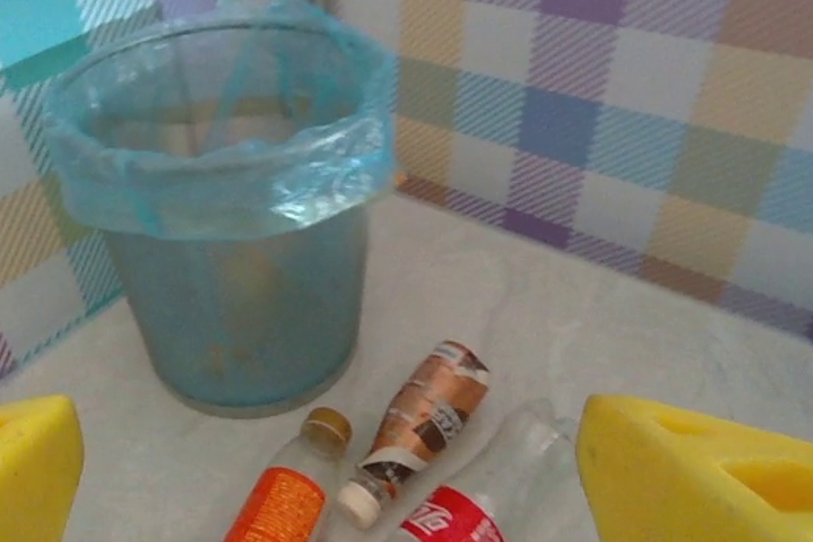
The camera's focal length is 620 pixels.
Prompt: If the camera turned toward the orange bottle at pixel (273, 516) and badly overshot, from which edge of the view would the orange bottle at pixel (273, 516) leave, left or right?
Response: right

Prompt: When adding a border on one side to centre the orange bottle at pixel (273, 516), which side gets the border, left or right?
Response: left

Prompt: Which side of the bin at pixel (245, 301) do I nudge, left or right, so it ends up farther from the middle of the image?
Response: right

